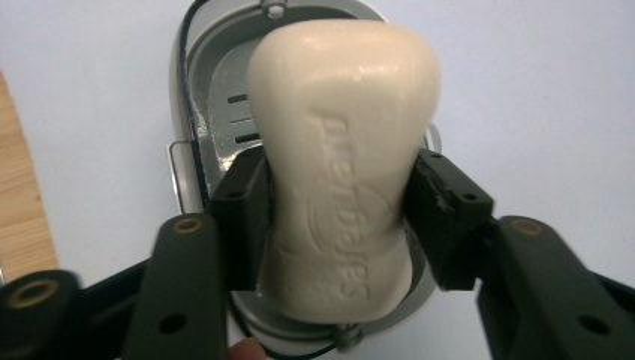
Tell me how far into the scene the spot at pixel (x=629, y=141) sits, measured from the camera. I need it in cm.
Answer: around 16.8 cm
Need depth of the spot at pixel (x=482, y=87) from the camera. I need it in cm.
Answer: around 16.6 cm
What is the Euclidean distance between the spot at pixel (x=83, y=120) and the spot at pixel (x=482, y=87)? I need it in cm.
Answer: around 20.3 cm
